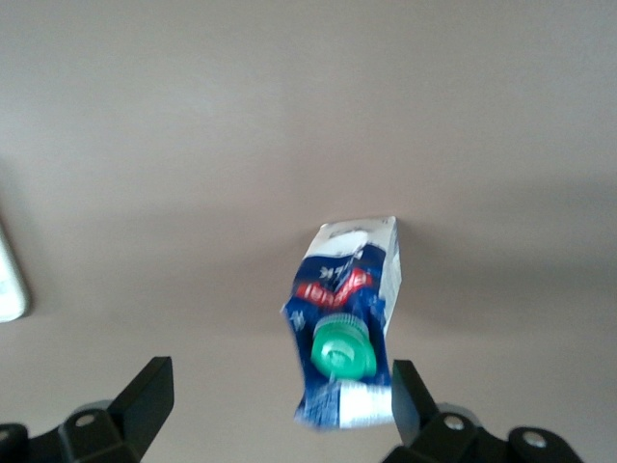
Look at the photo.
What is the projected distance from the fingertips to the green cap along the approach direction?
=> 2.8 centimetres
Is the green cap right of the gripper or left of it?
=> right
